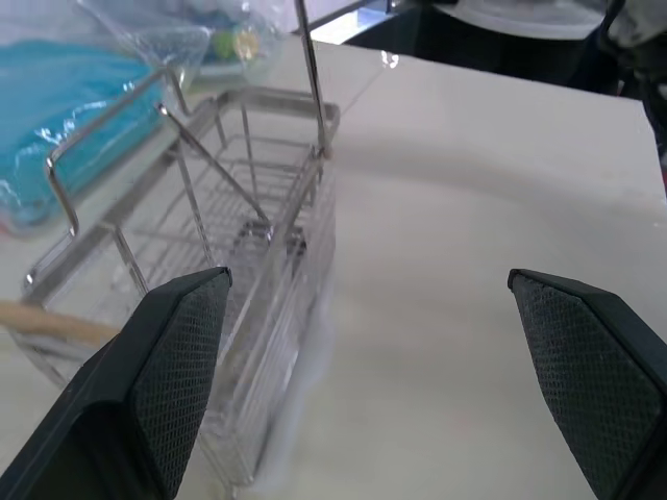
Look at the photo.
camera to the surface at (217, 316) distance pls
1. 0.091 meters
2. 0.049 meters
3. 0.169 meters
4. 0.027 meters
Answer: 1
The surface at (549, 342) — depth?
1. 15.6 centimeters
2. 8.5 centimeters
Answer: 2
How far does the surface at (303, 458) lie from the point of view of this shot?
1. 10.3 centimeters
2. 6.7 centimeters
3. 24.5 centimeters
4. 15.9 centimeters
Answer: 3
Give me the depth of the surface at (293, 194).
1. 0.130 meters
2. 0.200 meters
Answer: 2
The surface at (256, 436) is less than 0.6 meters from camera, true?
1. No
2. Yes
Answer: 2
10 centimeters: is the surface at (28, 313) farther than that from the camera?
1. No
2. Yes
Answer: 2
